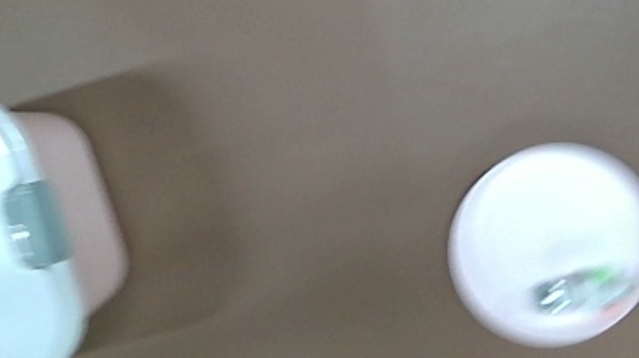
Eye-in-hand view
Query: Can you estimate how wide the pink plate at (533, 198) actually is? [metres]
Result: 0.195 metres.
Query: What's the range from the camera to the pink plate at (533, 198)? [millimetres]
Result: 625 millimetres.
